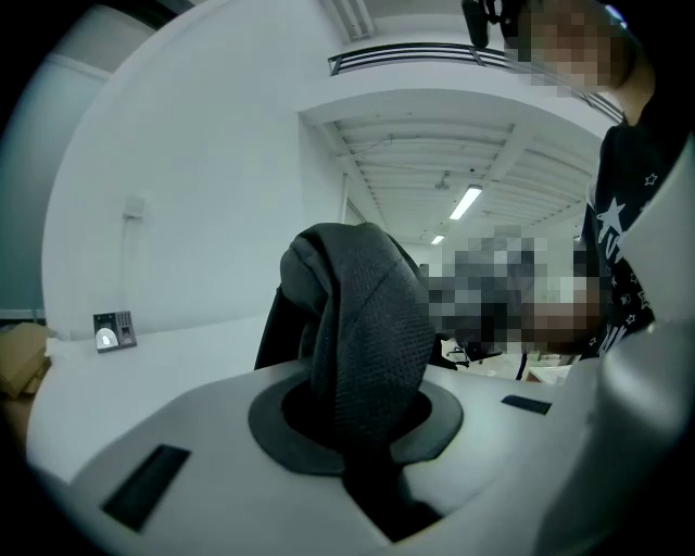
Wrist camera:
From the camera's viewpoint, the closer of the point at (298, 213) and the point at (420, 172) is the point at (298, 213).
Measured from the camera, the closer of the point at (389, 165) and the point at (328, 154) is the point at (328, 154).
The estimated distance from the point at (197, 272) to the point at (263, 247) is 1.5 ft.
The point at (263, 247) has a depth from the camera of 3.4 ft.
